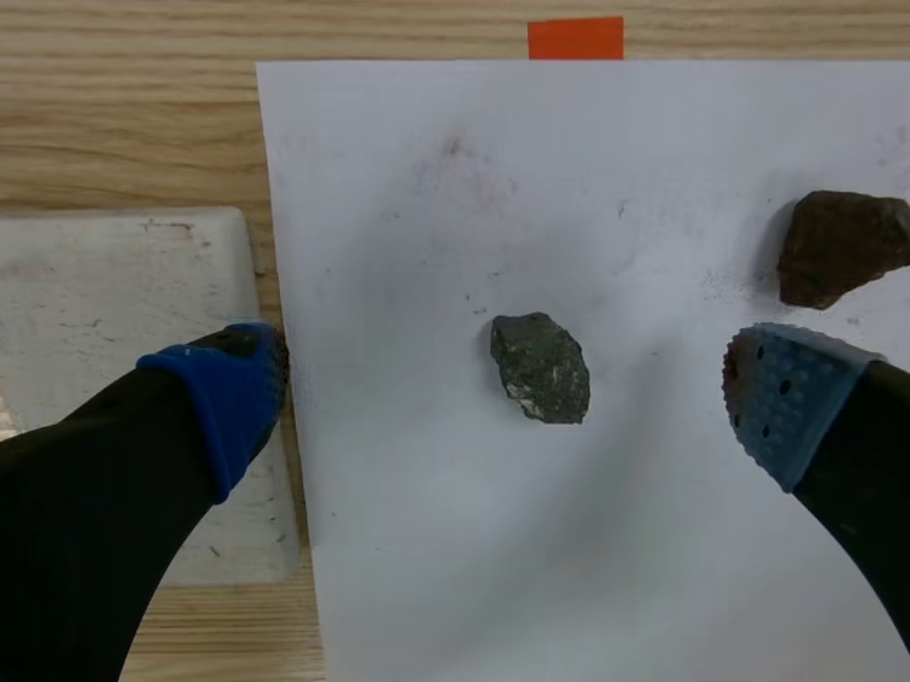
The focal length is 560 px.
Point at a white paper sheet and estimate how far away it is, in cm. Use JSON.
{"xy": [597, 569], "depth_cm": 17.0}
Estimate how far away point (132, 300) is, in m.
0.12
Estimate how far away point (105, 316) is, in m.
0.12
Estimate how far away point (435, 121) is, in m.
0.12
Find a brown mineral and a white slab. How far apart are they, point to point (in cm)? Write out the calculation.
Brown mineral: at (842, 247), depth ≈ 11.9 cm
White slab: at (114, 357), depth ≈ 12.8 cm
Difference in the image plane ≈ 16.3 cm
Depth difference = 12.8 − 11.9 = 0.9 cm
Straight-line distance = √(difference in the image plane² + depth difference²) = √(16.3² + 0.9²) = 16.3 cm
